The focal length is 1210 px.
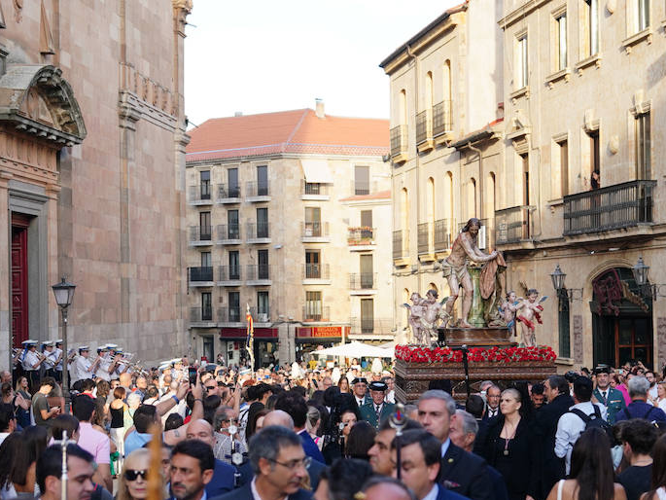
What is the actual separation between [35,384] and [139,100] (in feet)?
40.4

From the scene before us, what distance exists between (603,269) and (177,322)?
43.0ft

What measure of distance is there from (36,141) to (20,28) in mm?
2106

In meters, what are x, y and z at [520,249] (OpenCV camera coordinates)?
(5.70, -0.02, 36.65)

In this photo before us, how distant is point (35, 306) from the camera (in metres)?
25.1

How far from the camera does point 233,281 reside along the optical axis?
7227 centimetres

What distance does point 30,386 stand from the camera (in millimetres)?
21843

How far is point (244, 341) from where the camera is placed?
7139 centimetres

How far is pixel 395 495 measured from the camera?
415 cm

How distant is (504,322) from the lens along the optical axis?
23115mm

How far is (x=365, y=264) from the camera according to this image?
71.2 m

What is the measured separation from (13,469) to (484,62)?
38634 millimetres

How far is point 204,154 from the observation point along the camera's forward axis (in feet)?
245

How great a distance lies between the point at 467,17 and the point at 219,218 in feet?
107

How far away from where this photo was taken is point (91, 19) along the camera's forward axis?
2898 cm

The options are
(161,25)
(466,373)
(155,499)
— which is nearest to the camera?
(155,499)

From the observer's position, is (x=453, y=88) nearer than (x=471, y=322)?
No

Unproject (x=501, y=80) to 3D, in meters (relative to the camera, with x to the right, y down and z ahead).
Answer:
(6.06, -6.12, 43.70)

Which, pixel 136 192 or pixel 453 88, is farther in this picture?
pixel 453 88

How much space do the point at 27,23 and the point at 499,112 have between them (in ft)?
70.5

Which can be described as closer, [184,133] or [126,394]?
[126,394]

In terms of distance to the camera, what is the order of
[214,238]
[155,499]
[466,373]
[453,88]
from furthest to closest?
[214,238] > [453,88] > [466,373] > [155,499]

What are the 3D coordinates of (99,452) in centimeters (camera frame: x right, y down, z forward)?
(-177, 154, 936)
